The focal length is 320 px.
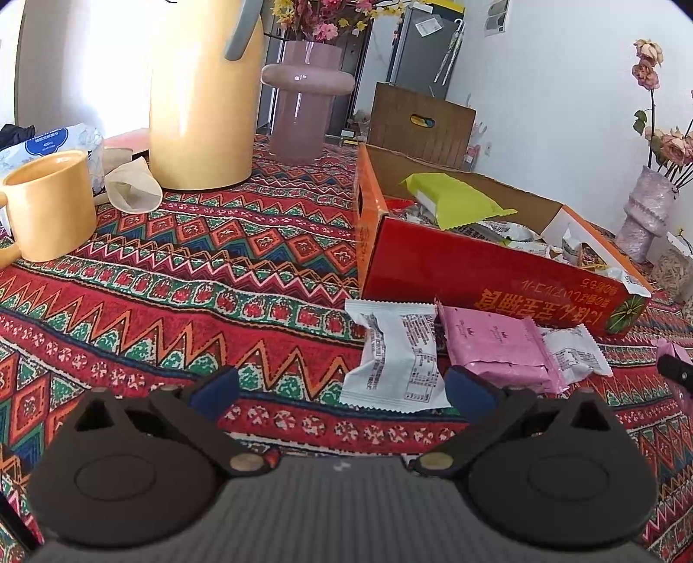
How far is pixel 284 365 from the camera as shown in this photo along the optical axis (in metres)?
0.176

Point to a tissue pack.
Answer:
(56, 138)

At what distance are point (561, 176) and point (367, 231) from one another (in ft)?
4.305

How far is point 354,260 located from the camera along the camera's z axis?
0.917 ft

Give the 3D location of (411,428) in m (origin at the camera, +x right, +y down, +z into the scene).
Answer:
(0.036, 0.074, 0.158)

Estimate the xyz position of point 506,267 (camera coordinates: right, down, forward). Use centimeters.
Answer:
(11.5, -1.5, 20.6)

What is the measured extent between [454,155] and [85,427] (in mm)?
1304

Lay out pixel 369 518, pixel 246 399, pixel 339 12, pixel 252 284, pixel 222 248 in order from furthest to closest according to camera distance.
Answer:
pixel 339 12 > pixel 222 248 > pixel 252 284 > pixel 246 399 > pixel 369 518

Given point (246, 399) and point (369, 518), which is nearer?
point (369, 518)

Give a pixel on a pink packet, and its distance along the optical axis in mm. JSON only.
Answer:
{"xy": [497, 346], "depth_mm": 191}

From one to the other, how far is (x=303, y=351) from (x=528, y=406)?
0.439 ft

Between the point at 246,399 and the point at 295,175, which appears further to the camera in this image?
the point at 295,175

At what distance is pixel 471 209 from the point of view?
19.9 centimetres

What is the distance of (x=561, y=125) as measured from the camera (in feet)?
3.451

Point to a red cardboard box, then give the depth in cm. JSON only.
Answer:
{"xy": [484, 269], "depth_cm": 20.7}

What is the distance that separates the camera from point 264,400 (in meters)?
0.155

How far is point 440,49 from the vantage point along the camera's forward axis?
2274 mm

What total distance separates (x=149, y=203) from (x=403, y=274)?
0.862 ft

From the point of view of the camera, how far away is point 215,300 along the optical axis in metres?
0.204

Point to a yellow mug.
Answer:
(47, 203)

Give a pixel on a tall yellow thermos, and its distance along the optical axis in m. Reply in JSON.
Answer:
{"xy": [203, 90], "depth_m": 0.270}

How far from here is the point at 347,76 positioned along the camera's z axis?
1.396 ft

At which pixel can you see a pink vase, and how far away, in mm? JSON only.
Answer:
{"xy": [302, 100], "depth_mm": 422}
